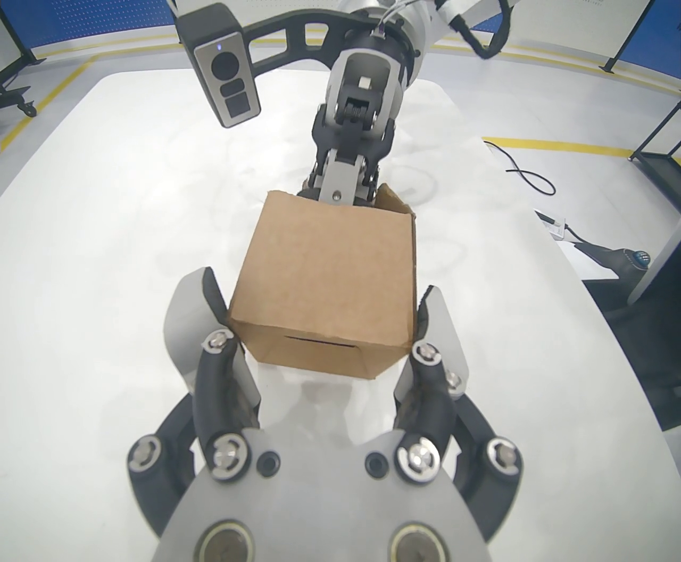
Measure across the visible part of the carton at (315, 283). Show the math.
Physical span: about 8.0 cm
Opposite edges: (237, 280), (415, 288)
Span in the image = sqrt((415 - 237)^2 + (288 - 280)^2) = 178 px
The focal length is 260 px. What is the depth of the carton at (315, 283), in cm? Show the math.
Distance = focal length * physical span / span in the image = 260 * 8.0 / 178 = 11.7 cm
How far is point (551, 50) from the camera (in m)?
2.430
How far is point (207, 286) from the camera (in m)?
0.105
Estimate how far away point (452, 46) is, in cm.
233.3
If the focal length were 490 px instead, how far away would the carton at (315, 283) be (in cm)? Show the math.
Distance = focal length * physical span / span in the image = 490 * 8.0 / 178 = 22.0 cm
